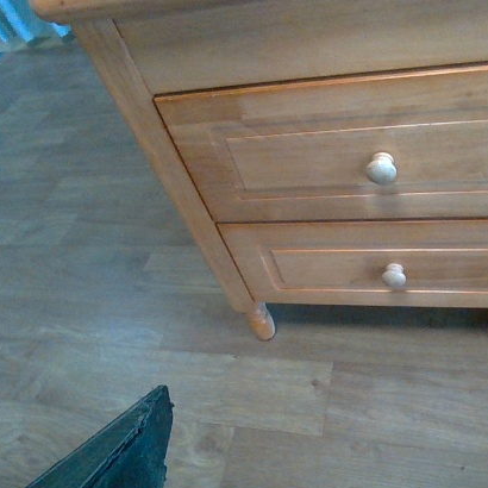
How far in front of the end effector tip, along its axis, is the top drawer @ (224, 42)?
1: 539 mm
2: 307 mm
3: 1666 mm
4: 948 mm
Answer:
2
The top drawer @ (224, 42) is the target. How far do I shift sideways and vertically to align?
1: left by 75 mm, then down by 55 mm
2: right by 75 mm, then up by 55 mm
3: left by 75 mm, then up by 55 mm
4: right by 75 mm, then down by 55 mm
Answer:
3
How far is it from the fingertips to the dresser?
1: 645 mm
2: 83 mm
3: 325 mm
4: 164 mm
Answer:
3
